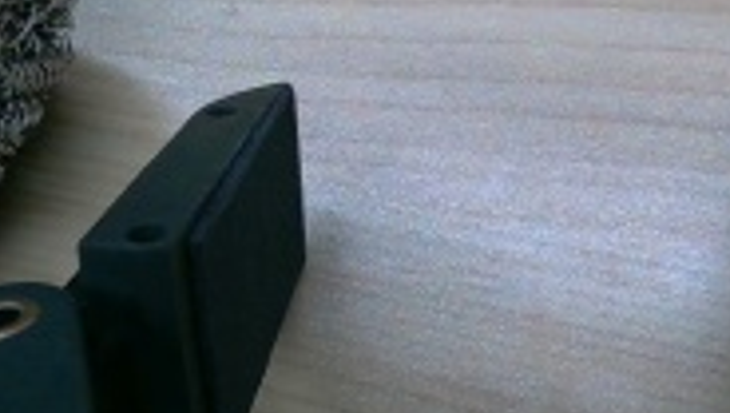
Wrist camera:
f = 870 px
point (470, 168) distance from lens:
11.2 cm
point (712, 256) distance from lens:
10.4 cm
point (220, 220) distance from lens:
7.1 cm
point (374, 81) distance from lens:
11.9 cm
